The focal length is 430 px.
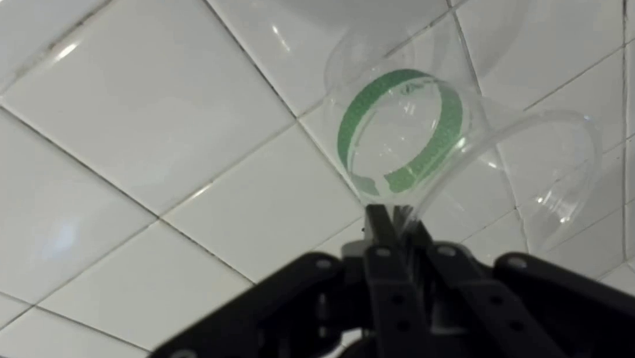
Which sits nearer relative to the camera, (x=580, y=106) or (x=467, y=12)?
(x=467, y=12)

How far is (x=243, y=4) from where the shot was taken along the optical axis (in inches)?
8.47

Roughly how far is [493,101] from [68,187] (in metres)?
0.287

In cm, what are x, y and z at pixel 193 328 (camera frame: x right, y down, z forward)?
(-2.7, 3.3, 9.4)

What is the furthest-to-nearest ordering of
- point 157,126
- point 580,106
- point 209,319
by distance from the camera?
point 580,106, point 157,126, point 209,319

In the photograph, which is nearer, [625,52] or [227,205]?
[227,205]

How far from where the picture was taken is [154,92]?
22.9 centimetres

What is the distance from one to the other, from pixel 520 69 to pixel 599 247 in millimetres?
339

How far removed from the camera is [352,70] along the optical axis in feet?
0.846

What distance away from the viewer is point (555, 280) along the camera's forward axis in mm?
112

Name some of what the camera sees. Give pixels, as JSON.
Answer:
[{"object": "clear plastic cup", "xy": [448, 129]}]

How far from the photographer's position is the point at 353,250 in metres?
0.139

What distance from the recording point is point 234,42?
226 mm

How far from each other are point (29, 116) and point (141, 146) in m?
0.055

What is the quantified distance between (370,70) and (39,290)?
0.263 m

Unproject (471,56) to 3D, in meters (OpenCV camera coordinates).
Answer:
(0.100, -0.080, 0.280)

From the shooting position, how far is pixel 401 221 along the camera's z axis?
0.155 m

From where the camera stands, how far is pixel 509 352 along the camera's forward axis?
0.261 feet
